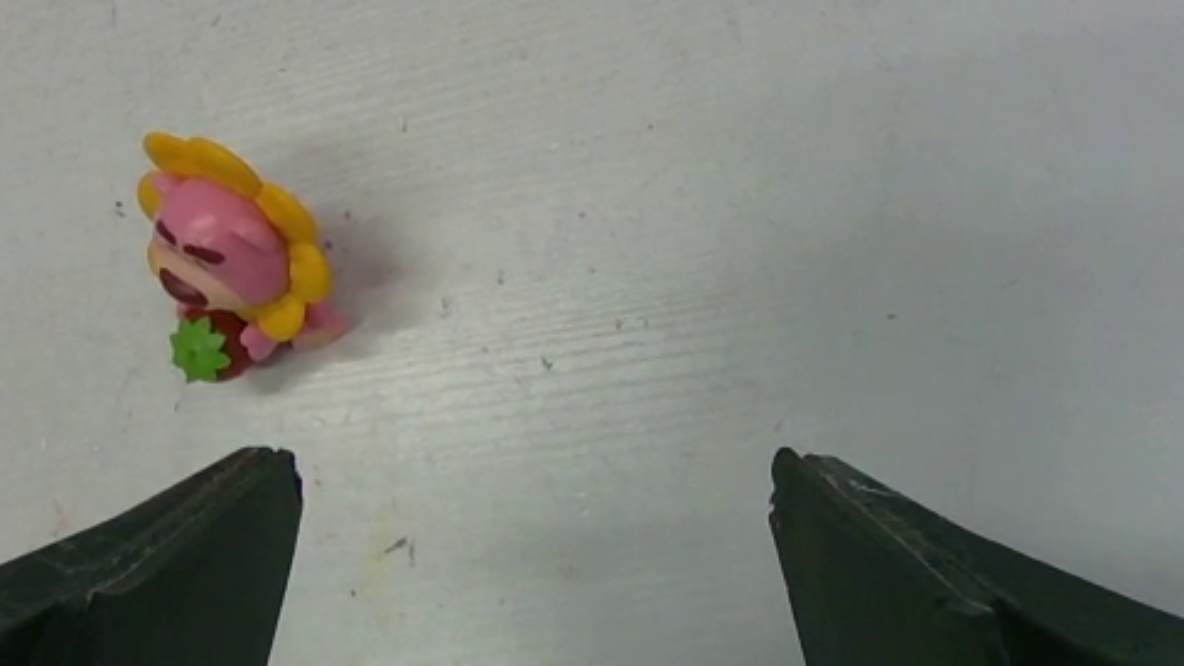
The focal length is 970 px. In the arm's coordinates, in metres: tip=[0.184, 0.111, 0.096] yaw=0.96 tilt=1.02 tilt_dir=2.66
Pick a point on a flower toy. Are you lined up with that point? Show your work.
Flower toy: pixel (239, 264)
Going straight down, the gripper lands at: (603, 437)
Error right in the picture: about -0.078 m
Error up in the picture: about 0.040 m
Picture right, in the arm's axes = (cos(yaw), sin(yaw)) = (cos(0.96), sin(0.96)) = (0.574, 0.819)
Picture up, in the arm's axes = (-sin(yaw), cos(yaw)) = (-0.819, 0.574)
Move = error right * picture right + error up * picture up = -0.078 * (0.574, 0.819) + 0.040 * (-0.819, 0.574) = (-0.078, -0.041) m
Target = tip + move = (0.184, 0.111) + (-0.078, -0.041) = (0.106, 0.070) m
Distance to move = sqrt((-0.078)^2 + (-0.041)^2) = 0.088 m
Lined up (within 0.02 m)? 0.088 >= 0.02, so no
